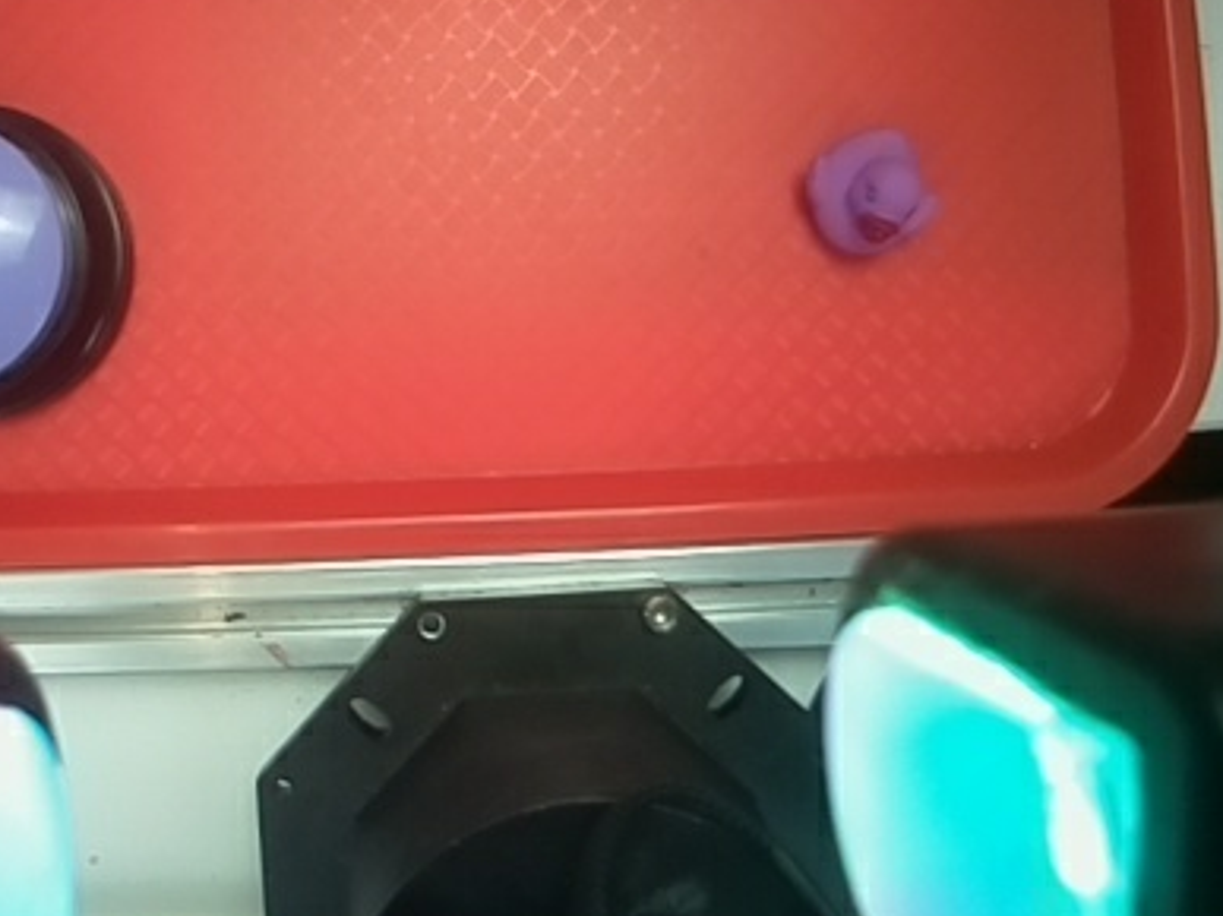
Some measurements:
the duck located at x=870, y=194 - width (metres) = 0.034
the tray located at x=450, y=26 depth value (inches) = 12.6
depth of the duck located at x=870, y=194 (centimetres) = 30.2
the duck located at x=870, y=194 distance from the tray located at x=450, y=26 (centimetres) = 13.5
